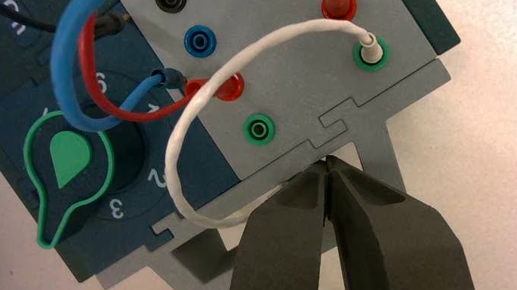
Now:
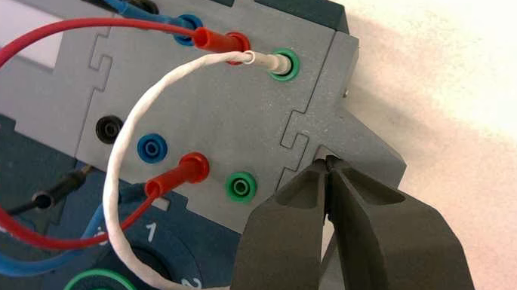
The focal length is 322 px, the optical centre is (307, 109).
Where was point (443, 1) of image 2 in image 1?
out of view
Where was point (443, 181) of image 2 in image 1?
out of view
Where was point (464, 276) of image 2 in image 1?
on the gripper
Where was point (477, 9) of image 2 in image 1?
out of view
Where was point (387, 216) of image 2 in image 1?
on the gripper
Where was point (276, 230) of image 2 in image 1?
on the gripper
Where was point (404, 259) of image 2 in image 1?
on the gripper
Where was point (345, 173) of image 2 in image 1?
on the gripper
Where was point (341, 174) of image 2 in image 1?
on the gripper
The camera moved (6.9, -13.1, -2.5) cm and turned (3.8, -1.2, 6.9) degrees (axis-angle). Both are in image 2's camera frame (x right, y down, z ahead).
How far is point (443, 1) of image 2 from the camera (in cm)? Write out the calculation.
In image 1: out of view, so can't triangulate
Depth ≈ 19.8 cm
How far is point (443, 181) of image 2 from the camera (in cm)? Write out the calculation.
In image 1: out of view, so can't triangulate
Depth ≈ 20.9 cm
